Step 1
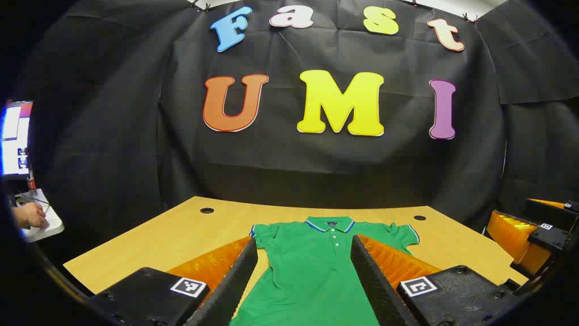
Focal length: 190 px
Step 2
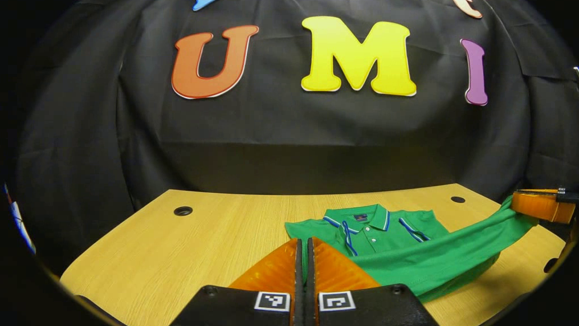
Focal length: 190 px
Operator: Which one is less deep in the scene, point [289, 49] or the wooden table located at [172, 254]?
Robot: wooden table located at [172, 254]
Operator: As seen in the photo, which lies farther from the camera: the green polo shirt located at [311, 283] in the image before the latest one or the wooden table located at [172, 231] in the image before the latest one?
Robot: wooden table
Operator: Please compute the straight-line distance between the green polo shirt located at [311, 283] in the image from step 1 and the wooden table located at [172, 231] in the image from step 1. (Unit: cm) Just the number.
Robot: 43.3
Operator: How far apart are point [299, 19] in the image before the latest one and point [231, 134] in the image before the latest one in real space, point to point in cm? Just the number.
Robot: 78.1
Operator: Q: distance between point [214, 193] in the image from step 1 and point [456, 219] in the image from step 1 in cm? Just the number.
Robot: 116.7
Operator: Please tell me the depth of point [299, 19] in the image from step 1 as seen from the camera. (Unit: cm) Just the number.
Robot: 67.7
